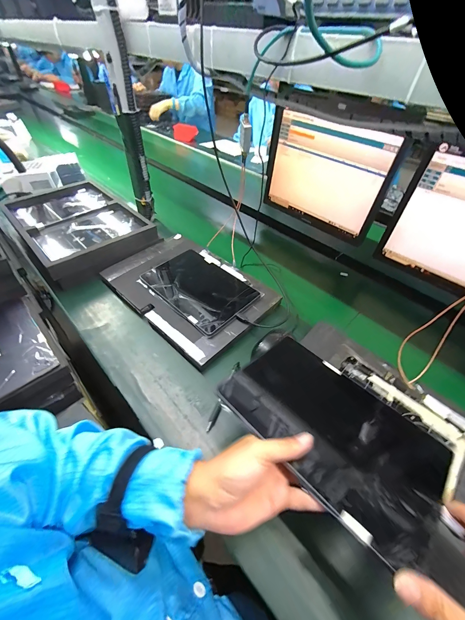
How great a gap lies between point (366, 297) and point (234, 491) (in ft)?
2.29

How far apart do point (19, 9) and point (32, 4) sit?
74 mm

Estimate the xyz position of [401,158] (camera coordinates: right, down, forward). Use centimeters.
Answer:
(38.2, -34.2, 57.7)

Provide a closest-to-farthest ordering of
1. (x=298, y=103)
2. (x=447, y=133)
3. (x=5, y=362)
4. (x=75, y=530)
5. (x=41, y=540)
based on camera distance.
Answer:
1. (x=41, y=540)
2. (x=75, y=530)
3. (x=447, y=133)
4. (x=298, y=103)
5. (x=5, y=362)

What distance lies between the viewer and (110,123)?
1763 mm

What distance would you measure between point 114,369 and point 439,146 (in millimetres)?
771

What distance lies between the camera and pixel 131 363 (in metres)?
0.50

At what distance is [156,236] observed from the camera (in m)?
0.73

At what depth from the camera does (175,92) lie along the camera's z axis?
1.75m

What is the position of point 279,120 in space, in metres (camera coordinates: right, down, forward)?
(0.134, -0.537, 0.724)

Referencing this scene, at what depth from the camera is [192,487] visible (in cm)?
26.0

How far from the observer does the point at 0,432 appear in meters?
0.28

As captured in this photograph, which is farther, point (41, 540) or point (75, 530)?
point (75, 530)

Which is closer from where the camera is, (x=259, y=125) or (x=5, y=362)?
(x=5, y=362)

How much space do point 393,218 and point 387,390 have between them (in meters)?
0.42

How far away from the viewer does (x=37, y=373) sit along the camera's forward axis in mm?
462

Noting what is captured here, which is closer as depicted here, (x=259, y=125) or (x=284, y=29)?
(x=284, y=29)

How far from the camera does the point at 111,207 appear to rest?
0.79m

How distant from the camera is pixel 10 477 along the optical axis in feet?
0.76

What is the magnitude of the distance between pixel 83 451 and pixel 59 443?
0.03 metres

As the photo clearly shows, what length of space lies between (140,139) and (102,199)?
25.9 cm

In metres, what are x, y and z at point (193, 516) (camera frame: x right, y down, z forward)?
(-0.040, 0.208, 0.258)

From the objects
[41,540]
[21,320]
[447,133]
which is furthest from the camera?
[21,320]
